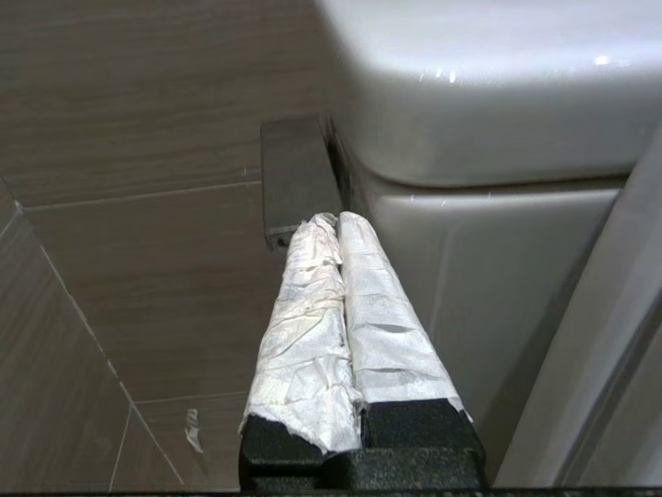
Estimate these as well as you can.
Determine the distance from the surface at (51, 53) to the surface at (118, 165). (in centimeters) Roughly is fine.

9 centimeters.

Determine the distance from the surface at (398, 139) to the surface at (61, 290). (in centimeters) Roughly is fine.

44 centimeters.

Determine the distance from the surface at (121, 273) to the surface at (67, 288). (in centimeters) Roughly is fine.

6 centimeters.

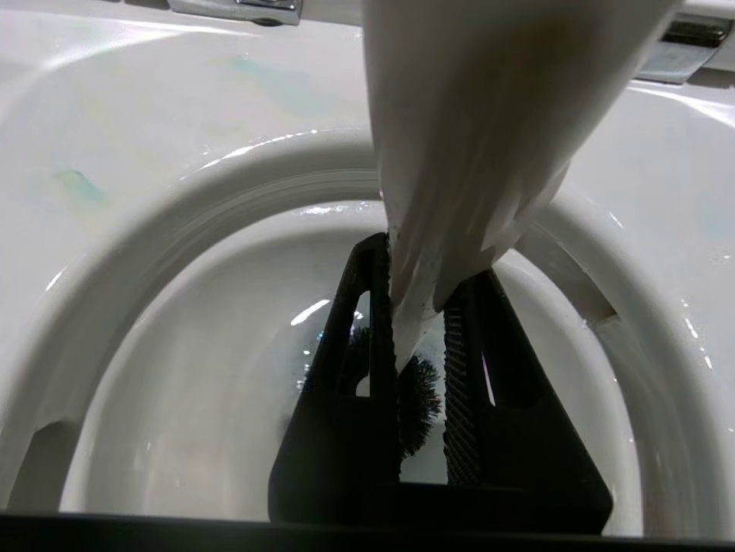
Determine the distance from the surface at (188, 428) to the surface at (17, 369). (in centimeters) Roughly is fine.

12 centimeters.

Determine the distance from the surface at (50, 452) to the surface at (171, 365). (in centimeters) Roughly is fine.

7 centimeters.

Determine the distance from the surface at (635, 296) to the surface at (3, 429). (in centimeters) Roughly is fine.

26 centimeters.

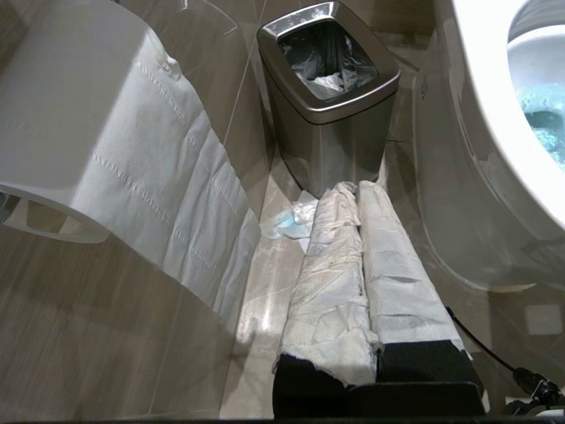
Determine the distance from the surface at (397, 46) to the surface at (202, 257). (in centimeters) Roughly is fine.

95 centimeters.

Determine the distance from the surface at (510, 380) to the surface at (536, 201). (in centimeters) Roughly is fine.

44 centimeters.

Determine the distance from the surface at (511, 143) to the surface at (71, 360). (in centimeters) Roughly is fine.

43 centimeters.

